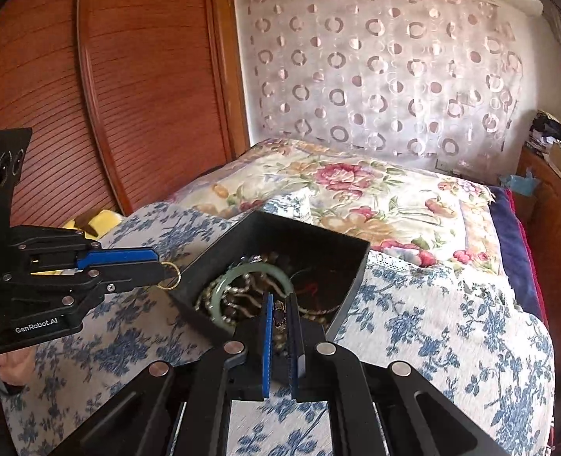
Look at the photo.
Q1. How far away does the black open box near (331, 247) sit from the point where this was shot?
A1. About 219 mm

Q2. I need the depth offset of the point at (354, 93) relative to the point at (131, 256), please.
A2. About 1496 mm

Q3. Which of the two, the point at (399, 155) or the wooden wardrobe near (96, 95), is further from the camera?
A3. The point at (399, 155)

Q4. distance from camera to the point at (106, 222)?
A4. About 551 mm

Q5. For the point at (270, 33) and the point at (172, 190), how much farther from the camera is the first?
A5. About 535 mm

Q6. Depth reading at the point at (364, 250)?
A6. About 201 mm

